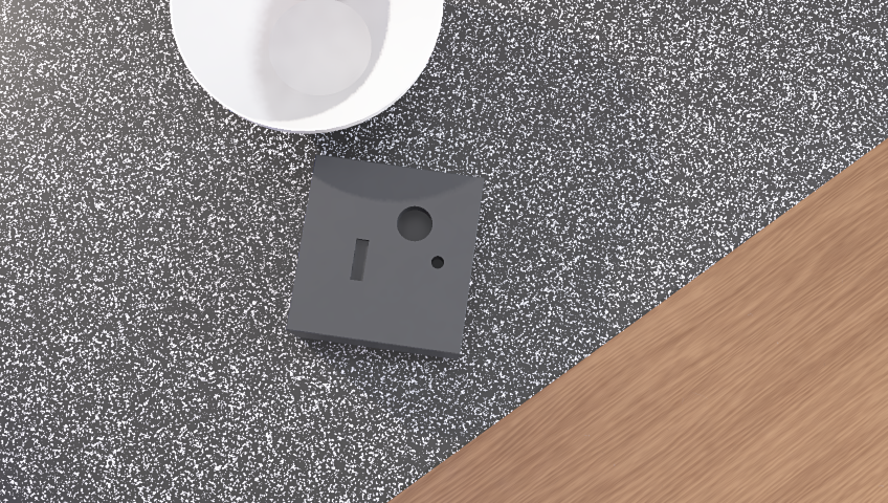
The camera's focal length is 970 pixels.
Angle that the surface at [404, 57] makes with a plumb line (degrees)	38
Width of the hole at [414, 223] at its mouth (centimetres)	2.1
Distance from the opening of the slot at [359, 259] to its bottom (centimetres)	0.3
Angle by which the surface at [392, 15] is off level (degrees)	47
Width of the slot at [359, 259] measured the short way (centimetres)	0.7
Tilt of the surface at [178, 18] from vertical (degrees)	12
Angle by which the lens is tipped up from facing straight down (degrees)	10
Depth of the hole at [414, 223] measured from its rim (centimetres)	1.1
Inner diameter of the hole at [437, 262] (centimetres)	0.7
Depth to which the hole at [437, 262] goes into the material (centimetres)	1.1
